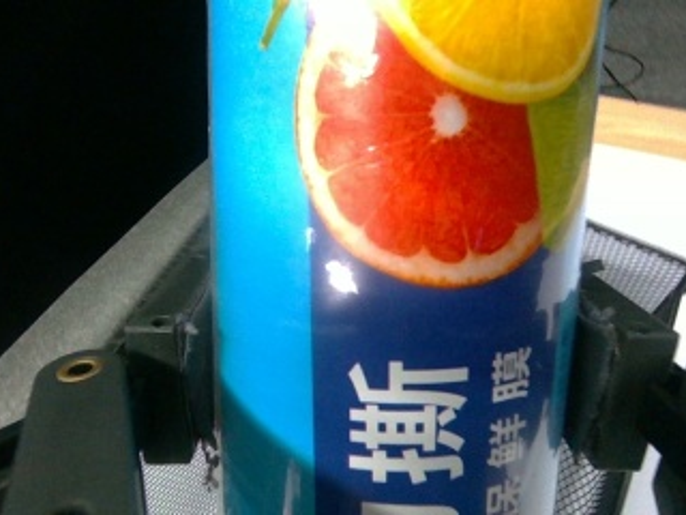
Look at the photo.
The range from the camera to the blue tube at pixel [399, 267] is 49 mm.
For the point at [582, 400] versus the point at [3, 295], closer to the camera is the point at [582, 400].
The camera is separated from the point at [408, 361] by 50 mm.
